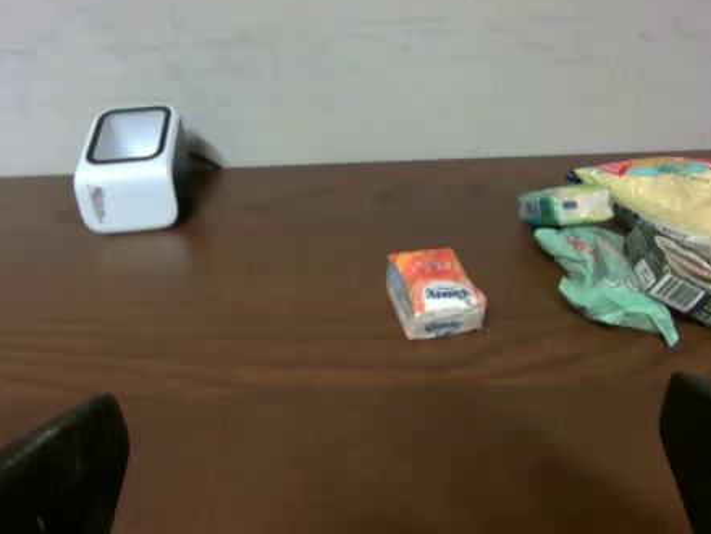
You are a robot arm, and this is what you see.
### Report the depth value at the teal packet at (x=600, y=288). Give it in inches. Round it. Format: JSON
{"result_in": 14}

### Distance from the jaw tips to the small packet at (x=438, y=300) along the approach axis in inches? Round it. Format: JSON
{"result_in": 9}

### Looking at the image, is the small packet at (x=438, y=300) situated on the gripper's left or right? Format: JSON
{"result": "right"}

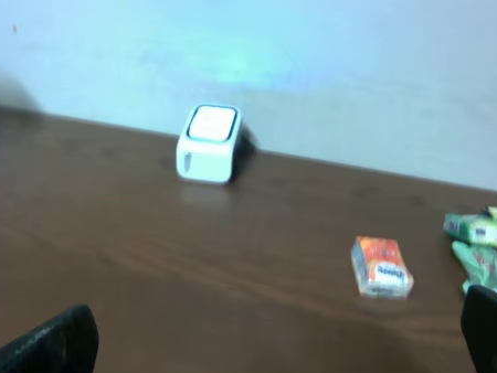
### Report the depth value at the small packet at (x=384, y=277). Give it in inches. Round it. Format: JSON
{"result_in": 15}

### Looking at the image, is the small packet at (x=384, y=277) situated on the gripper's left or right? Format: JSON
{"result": "right"}

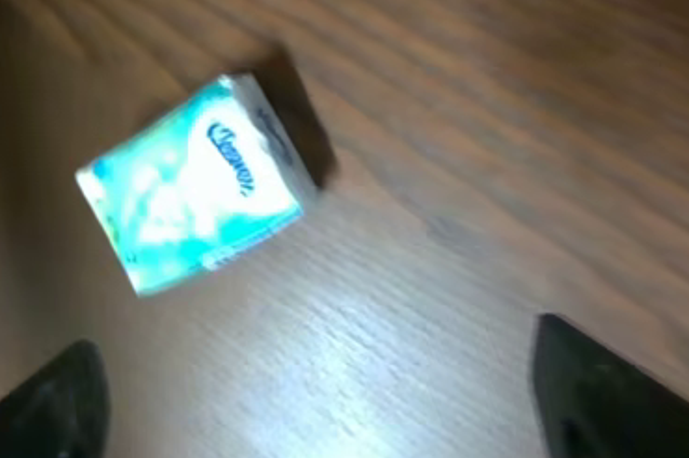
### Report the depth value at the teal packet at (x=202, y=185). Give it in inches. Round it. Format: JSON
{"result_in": 8}

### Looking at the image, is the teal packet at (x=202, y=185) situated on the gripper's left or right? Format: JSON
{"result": "left"}

